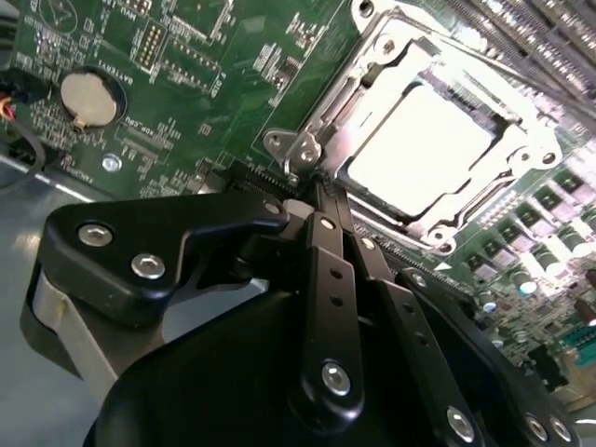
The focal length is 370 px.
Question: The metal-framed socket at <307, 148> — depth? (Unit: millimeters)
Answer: 143mm

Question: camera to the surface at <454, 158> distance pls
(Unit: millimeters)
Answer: 142mm

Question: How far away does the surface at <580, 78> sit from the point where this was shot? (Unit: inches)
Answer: 5.1in

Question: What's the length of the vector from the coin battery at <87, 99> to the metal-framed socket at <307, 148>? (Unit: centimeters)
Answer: 8.4cm

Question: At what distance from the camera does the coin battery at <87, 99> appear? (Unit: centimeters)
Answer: 13.5cm

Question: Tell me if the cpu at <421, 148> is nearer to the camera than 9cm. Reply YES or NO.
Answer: NO

